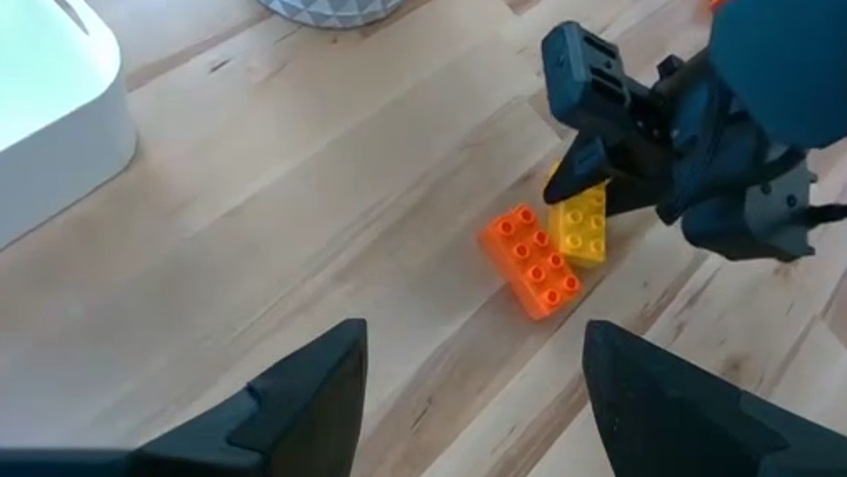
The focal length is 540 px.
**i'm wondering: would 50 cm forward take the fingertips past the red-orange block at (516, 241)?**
yes

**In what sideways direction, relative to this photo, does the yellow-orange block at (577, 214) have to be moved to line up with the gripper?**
left

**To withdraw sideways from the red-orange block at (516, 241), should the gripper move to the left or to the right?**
left

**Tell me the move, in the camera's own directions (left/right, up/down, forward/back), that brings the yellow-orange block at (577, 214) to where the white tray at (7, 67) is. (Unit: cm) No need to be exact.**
left 31 cm, up 7 cm, back 4 cm

